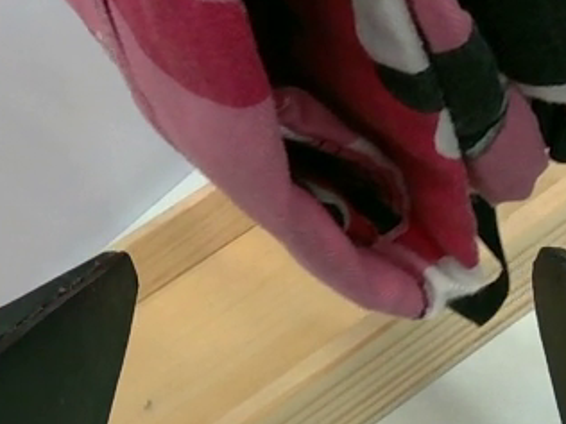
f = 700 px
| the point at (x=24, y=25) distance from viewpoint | 59.6 centimetres. |
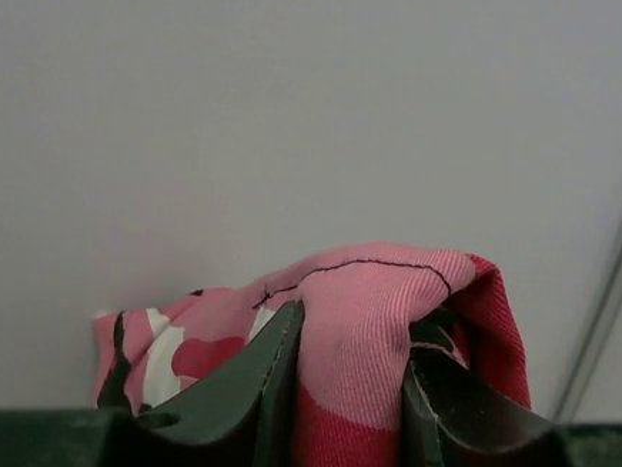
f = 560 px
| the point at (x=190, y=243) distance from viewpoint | 33.7 centimetres. |
